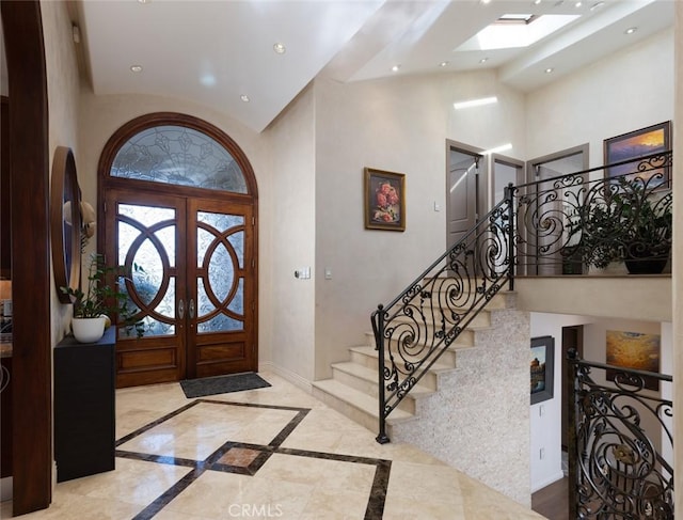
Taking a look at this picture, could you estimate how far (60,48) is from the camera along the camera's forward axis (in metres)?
2.80

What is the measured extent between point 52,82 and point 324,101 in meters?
2.63

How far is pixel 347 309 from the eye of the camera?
14.5 ft

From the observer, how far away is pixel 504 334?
13.4 feet

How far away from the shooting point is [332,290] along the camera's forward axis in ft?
14.2

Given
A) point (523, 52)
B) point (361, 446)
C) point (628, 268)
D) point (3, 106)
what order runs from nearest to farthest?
point (3, 106) → point (361, 446) → point (628, 268) → point (523, 52)

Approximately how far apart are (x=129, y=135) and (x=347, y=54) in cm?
279

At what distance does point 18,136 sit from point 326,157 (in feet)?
9.26

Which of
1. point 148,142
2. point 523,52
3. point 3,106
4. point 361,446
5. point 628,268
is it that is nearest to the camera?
point 3,106

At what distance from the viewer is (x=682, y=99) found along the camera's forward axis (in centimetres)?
102

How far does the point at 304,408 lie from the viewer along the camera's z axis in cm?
381

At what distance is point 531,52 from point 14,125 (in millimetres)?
6343

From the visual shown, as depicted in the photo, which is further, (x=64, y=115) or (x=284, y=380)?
(x=284, y=380)

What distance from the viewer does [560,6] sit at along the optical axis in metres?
4.41

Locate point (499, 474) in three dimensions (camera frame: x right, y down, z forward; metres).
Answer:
(1.81, 2.45, 4.27)

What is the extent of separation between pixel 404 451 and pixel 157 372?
3267 millimetres

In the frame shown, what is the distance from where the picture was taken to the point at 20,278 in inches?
81.9

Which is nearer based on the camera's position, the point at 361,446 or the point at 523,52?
the point at 361,446

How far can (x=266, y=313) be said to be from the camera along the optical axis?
5391mm

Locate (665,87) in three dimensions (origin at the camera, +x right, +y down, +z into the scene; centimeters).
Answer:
(419, -223, 482)

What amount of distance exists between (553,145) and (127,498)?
695cm

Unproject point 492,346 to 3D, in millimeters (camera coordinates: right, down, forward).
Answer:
(1609, 921, 3979)

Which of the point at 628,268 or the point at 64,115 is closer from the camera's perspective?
the point at 64,115
